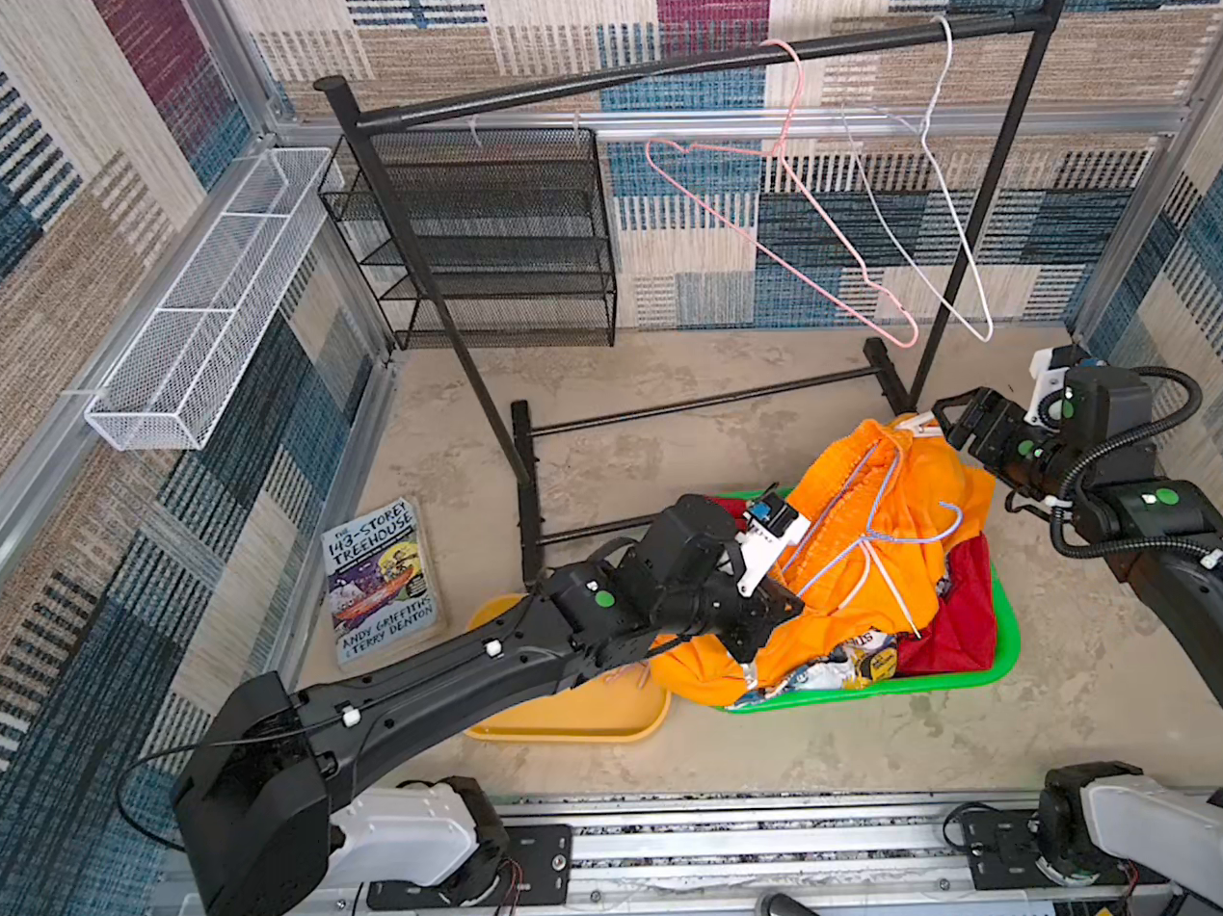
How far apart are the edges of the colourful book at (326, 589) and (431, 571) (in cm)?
14.0
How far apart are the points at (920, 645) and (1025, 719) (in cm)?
16.5
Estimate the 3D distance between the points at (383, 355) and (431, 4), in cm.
60.4
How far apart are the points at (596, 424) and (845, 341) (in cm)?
44.0
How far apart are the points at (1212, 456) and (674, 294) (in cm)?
80.3
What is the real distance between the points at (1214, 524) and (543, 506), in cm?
77.8
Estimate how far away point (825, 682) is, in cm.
75.9
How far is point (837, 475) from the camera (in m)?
0.87
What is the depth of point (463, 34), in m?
0.87
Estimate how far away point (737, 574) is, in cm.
68.7
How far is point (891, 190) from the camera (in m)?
1.07
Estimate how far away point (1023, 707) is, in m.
0.84
